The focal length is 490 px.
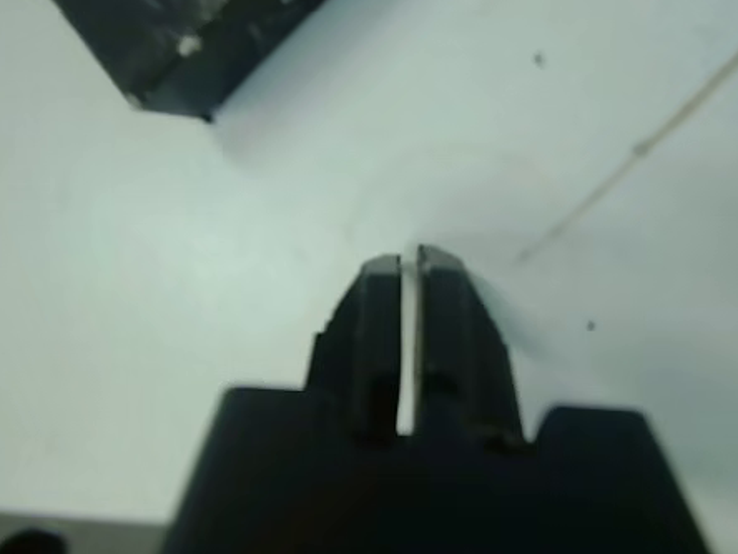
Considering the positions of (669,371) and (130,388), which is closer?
(669,371)

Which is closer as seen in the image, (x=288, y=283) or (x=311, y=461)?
(x=311, y=461)

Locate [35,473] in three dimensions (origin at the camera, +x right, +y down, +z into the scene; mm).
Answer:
(-118, 70, 177)

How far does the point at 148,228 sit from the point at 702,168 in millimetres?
139

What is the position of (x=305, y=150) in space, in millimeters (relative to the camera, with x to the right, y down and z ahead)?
(-16, -31, 125)

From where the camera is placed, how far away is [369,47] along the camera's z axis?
0.380 ft

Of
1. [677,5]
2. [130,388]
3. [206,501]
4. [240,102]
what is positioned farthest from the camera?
[130,388]

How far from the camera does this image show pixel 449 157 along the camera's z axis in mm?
116

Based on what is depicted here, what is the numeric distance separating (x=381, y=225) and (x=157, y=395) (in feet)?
0.296

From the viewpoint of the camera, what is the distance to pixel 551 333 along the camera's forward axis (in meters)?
0.119

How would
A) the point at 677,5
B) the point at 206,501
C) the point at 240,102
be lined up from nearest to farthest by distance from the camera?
1. the point at 206,501
2. the point at 677,5
3. the point at 240,102

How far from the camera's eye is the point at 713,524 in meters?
0.118

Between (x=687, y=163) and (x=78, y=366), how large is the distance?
17.8 centimetres

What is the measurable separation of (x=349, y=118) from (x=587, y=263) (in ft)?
0.217

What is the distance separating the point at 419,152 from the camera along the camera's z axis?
0.118m

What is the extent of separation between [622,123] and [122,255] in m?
0.134

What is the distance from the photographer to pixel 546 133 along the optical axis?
0.109 metres

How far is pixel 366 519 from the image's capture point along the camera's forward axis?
0.142 ft

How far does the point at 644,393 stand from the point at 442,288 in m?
0.069

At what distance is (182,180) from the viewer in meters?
0.136

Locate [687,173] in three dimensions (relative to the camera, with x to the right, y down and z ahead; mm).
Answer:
(69, -22, 104)

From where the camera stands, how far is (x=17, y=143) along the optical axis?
0.480 feet
